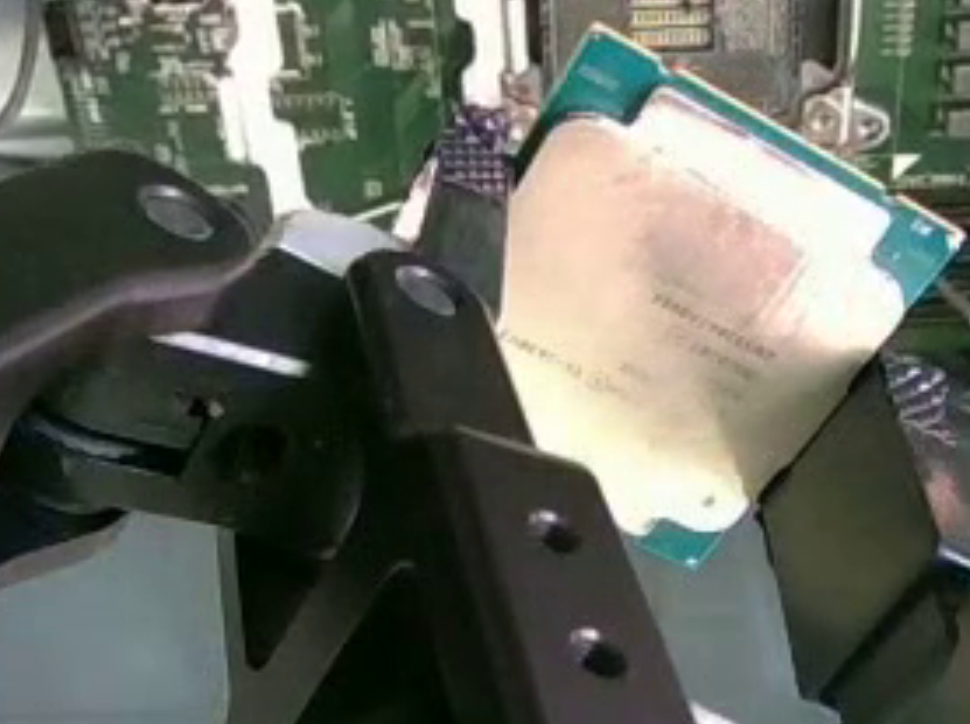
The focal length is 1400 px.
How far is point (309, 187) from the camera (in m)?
0.34
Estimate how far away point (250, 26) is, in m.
0.27
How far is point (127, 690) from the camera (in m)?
0.26
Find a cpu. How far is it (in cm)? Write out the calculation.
Pixel: (691, 299)
Edges: (504, 213), (834, 405)
Apparent size = √((834 − 504)² + (405 − 213)²) = 382 px
True size ≈ 4.1 cm
Distance = focal length × true size / apparent size = 1400 × 4.1 / 382 = 15.0 cm
